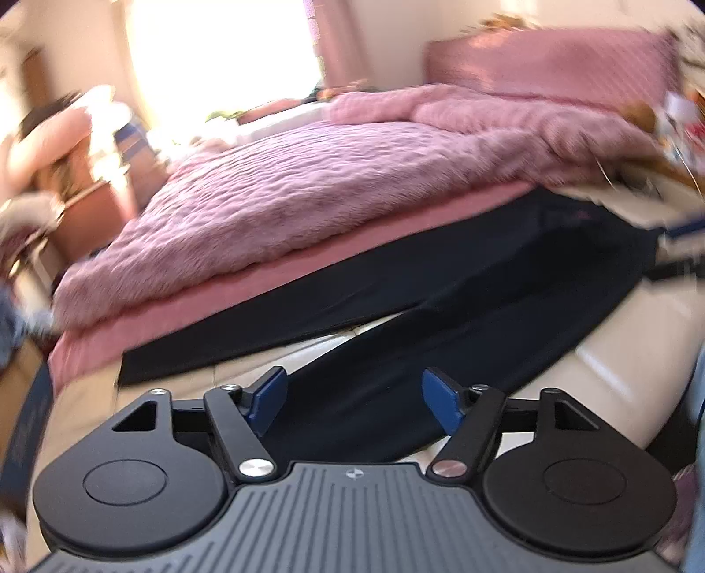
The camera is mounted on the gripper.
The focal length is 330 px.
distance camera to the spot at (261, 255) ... 22 in.
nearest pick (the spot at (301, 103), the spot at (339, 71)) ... The spot at (339, 71).
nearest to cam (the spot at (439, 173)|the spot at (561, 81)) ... The spot at (439, 173).
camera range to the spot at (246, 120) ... 86 in.
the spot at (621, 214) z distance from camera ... 19 in.
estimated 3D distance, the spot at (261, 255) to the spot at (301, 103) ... 88 in.
